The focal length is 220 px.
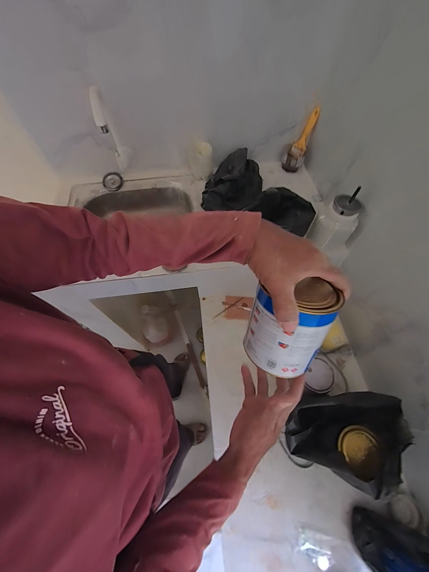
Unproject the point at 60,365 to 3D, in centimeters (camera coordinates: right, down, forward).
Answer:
(-16.3, 8.3, 23.5)

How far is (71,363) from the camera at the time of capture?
0.811ft

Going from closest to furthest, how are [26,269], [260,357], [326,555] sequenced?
[26,269], [260,357], [326,555]

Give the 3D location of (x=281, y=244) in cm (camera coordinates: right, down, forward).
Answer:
(7.6, -4.7, 25.2)

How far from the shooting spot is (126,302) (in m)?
1.196

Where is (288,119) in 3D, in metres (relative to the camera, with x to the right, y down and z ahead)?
(0.273, -0.614, 0.822)

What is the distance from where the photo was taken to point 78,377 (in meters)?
0.250

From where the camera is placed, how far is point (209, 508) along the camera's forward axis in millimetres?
315

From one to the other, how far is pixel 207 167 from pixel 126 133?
1.036 ft

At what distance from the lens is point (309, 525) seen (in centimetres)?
55.5

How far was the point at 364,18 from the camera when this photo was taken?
590 millimetres

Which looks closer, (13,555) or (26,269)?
(13,555)

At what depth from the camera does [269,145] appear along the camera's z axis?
0.883 m

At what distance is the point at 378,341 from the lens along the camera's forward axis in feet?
2.102

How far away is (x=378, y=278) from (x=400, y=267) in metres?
0.057

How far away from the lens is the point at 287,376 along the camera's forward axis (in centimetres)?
32.3

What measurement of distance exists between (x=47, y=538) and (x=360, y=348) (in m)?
0.793

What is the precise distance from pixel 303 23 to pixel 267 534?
4.389 feet

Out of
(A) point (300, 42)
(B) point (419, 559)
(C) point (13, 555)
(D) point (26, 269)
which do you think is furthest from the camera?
(A) point (300, 42)

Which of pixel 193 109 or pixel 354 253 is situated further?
pixel 193 109

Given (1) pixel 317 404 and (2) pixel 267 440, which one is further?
(1) pixel 317 404

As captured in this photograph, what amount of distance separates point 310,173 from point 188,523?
3.590 ft

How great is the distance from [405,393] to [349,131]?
85.7 cm
